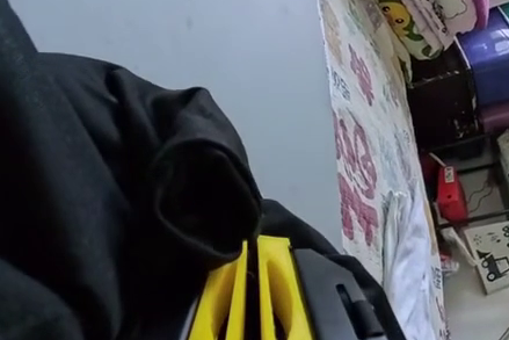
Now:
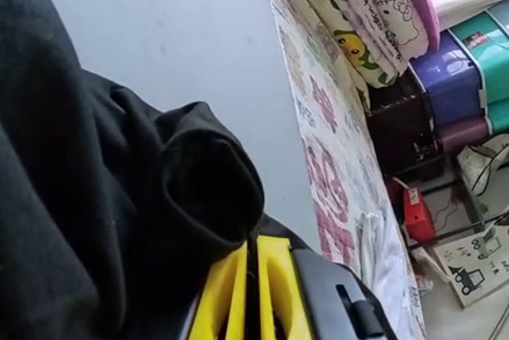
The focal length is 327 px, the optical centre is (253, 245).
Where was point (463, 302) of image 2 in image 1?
[486, 288]
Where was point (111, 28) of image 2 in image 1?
[134, 1]
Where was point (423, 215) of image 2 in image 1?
[457, 194]
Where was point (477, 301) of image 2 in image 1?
[500, 289]
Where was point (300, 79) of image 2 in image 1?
[338, 48]
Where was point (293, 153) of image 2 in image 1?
[323, 127]
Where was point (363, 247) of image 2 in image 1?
[387, 226]
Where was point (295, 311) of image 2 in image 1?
moved
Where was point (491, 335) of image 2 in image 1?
out of view
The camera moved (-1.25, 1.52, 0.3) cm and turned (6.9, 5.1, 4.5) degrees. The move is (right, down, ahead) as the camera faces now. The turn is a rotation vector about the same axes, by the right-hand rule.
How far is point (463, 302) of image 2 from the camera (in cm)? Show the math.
Match in image 1: (486, 288)
Lens distortion: too large to triangulate
Depth ≈ 204.8 cm
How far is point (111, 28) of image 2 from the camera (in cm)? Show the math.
Match in image 1: (134, 1)
Lens distortion: too large to triangulate
Depth ≈ 20.1 cm
